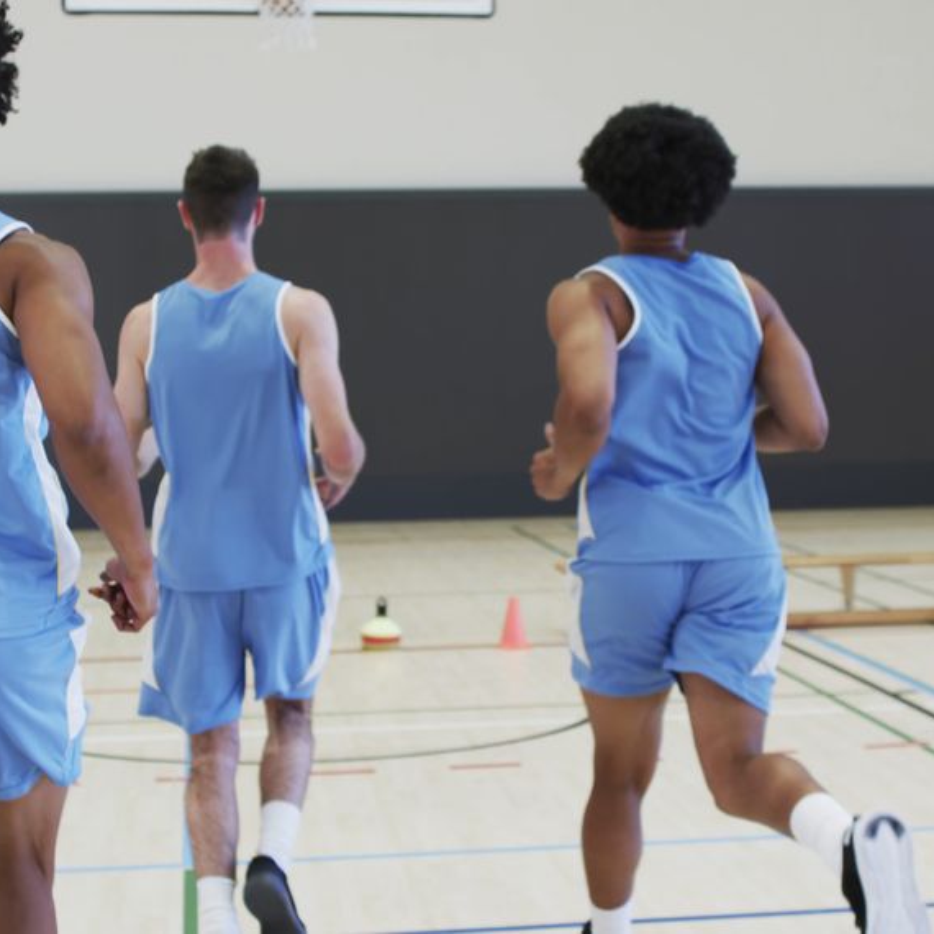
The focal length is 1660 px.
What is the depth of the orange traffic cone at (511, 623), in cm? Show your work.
Edges: (509, 597), (519, 649)
True span ≈ 23.0 cm
Span in pixels = √((519 − 509)² + (649 − 597)²) = 53 px
Depth = focal length × true span / span in pixels = 1660 × 23.0 / 53 = 720.4 cm
